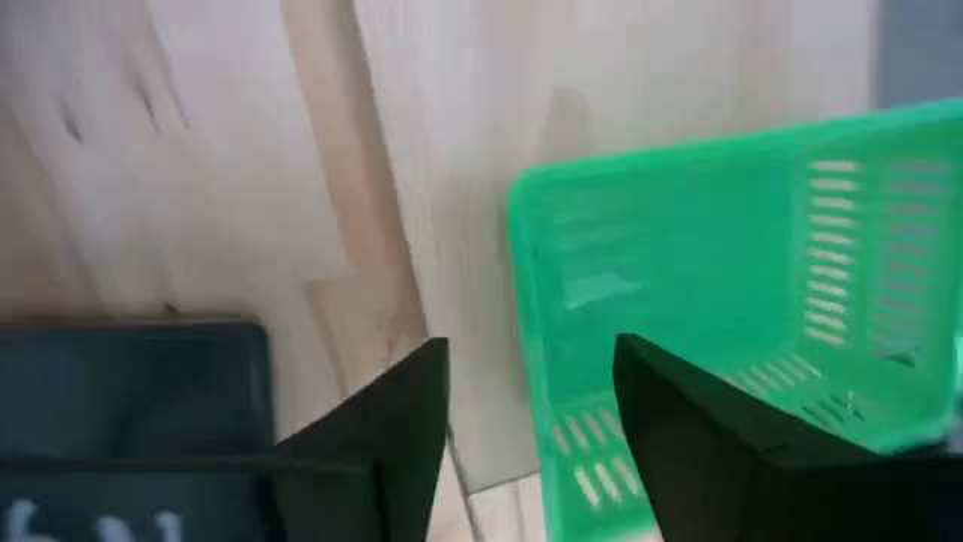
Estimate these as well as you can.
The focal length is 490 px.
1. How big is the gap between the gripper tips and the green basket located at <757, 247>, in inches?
Estimated at 6.0 inches.
